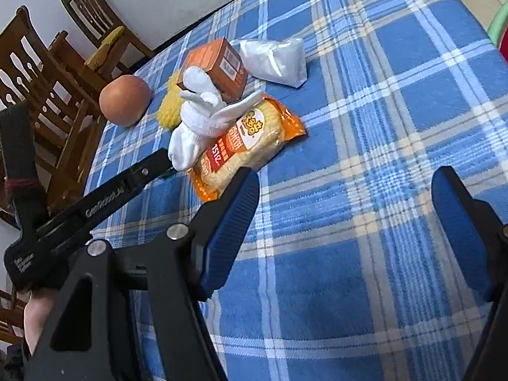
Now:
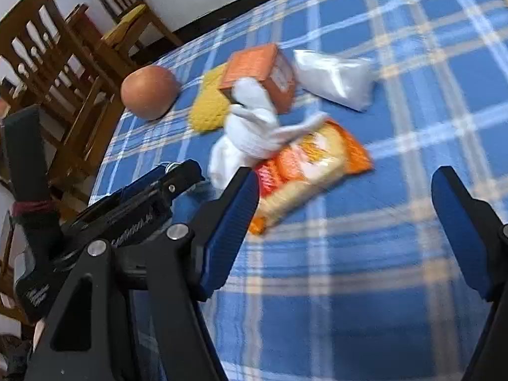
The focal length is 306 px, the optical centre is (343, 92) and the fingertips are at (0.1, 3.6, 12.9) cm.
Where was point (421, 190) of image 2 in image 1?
[350, 150]
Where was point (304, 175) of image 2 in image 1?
[246, 147]
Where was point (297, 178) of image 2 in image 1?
[240, 150]
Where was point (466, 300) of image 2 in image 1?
[397, 250]
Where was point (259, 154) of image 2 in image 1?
[208, 133]
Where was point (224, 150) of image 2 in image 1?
[182, 134]
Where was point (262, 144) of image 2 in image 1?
[210, 124]
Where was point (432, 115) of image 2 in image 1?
[360, 81]
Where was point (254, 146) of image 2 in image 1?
[203, 125]
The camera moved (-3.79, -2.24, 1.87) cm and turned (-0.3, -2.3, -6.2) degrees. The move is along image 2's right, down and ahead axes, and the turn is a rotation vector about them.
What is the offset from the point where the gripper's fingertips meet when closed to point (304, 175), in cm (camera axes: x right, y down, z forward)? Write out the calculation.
Same point in image 1: (246, 147)
Lens distortion: too large to triangulate
Estimated depth ≈ 18.3 cm
Right of the camera ≈ -2.4 cm
Down from the camera ≈ 5.1 cm
Offset = (right, down, depth) − fingertips = (-2.4, 5.1, 18.3) − (0.1, 3.6, 12.9) = (-2.5, 1.5, 5.4) cm
Between the fingers? no
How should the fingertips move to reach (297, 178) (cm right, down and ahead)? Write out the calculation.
Same point in image 1: (240, 150)
Lens distortion: too large to triangulate
Estimated depth ≈ 18.4 cm
Right of the camera ≈ -2.9 cm
Down from the camera ≈ 5.3 cm
Offset = (right, down, depth) − fingertips = (-2.9, 5.3, 18.4) − (0.1, 3.6, 12.9) = (-3.0, 1.7, 5.5) cm
Between the fingers? no
